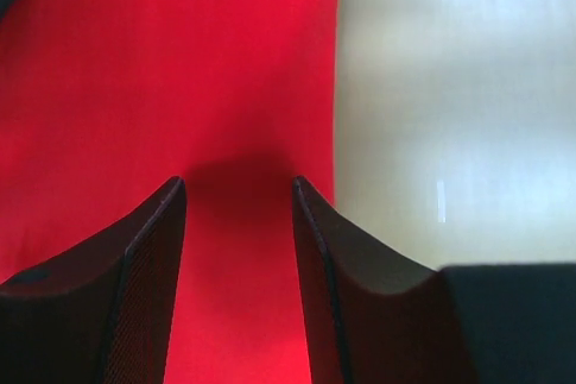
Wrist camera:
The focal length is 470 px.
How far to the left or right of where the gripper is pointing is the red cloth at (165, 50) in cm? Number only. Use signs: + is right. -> -2.5
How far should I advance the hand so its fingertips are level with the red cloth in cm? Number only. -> 4.4
